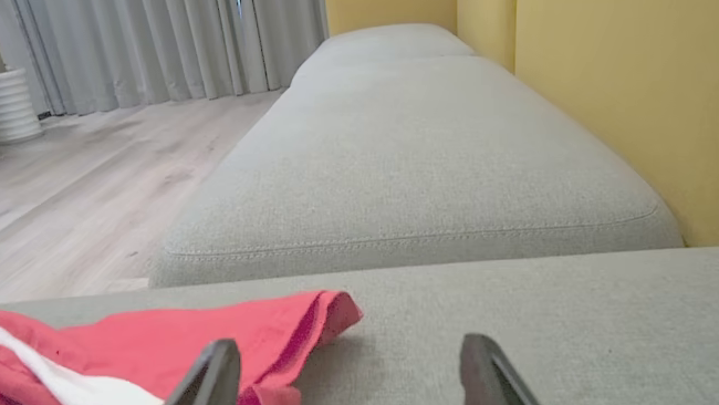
1. How far back from the lens is pixel (x=193, y=157)?
2.29 m.
2. Depth of pixel (x=27, y=224) minus depth of pixel (x=346, y=217)?
1.17 m.
3. Give the depth of pixel (x=451, y=329) relative to the camera.
0.30 m.
4. For the log: distance between pixel (x=451, y=329) and pixel (x=201, y=89)?
3.58 m.
5. Let me know the depth of pixel (x=176, y=187).
1.93 m.
